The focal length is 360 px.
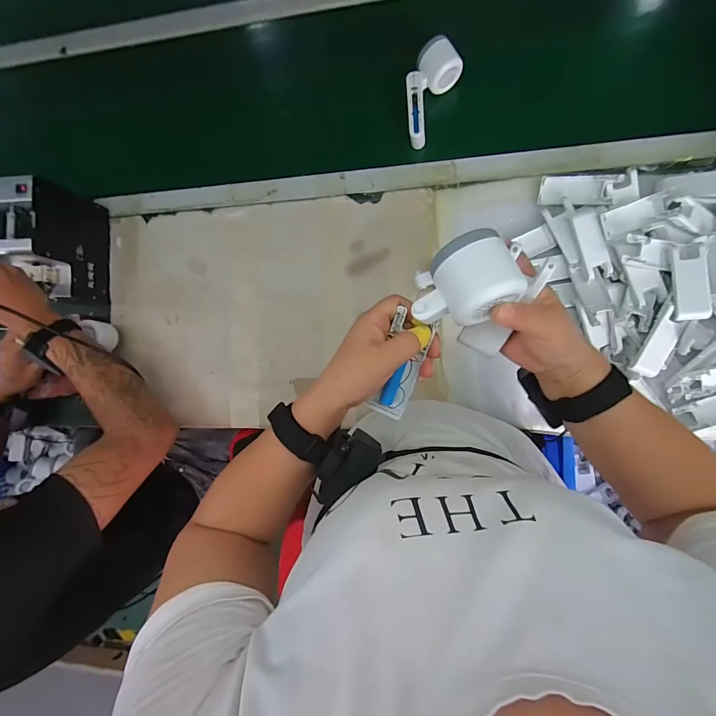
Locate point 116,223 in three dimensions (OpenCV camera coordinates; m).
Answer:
(-0.454, -0.253, 0.677)

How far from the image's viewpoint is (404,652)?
0.174m

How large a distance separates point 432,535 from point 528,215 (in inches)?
20.64

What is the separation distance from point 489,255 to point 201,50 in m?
0.777

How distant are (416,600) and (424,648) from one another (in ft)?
0.070

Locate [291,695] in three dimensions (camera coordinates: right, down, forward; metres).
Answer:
(-0.032, 0.161, 0.171)

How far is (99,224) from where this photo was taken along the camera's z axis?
0.654 metres

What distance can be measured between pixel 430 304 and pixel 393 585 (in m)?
0.194

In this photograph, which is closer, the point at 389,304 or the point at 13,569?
the point at 389,304

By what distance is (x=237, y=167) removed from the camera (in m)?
0.841

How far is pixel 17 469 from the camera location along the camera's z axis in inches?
43.79

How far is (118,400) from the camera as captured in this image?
0.546 meters

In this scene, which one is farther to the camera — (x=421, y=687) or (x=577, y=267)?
(x=577, y=267)

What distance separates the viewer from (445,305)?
11.20 inches

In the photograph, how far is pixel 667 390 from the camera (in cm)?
50.5

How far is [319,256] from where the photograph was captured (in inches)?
24.66

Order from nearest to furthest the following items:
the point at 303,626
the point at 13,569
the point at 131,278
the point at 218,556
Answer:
the point at 303,626 → the point at 218,556 → the point at 13,569 → the point at 131,278

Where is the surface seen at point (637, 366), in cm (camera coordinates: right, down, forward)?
(38.5, 1.1, 49.6)

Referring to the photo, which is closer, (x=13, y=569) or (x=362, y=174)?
(x=13, y=569)

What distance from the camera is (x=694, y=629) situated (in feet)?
0.582

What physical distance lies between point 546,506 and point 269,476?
22.1cm

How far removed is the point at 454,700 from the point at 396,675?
0.087ft

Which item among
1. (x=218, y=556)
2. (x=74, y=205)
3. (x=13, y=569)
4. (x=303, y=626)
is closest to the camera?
(x=303, y=626)
